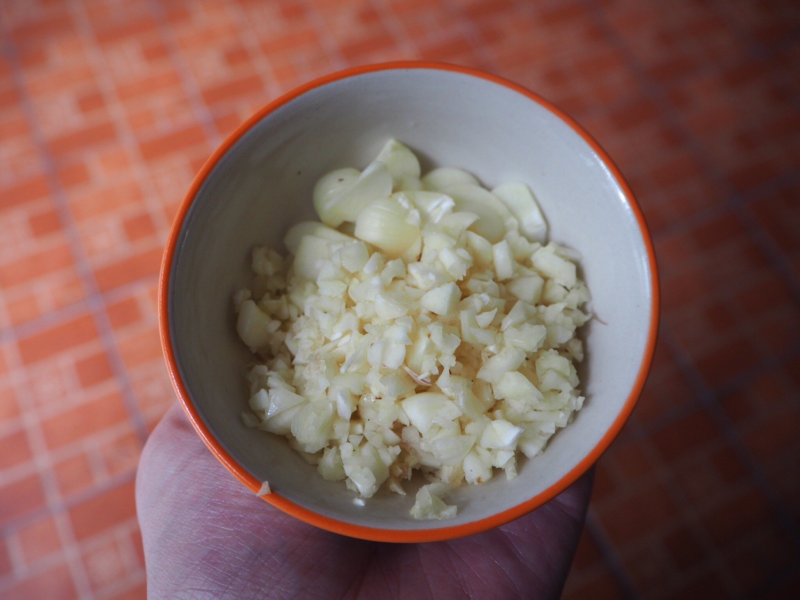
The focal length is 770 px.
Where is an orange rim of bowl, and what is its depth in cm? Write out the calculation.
Pixel: (362, 529)
Endpoints: (166, 249), (634, 405)
Size in pixels = √((634 − 166)² + (405 − 249)²) = 493 px
Real size ≈ 10.7 cm
Distance = focal length × real size / size in pixels = 770 × 10.7 / 493 = 16.7 cm
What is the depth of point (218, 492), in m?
0.21
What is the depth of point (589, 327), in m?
0.19
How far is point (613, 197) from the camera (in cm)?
18.3
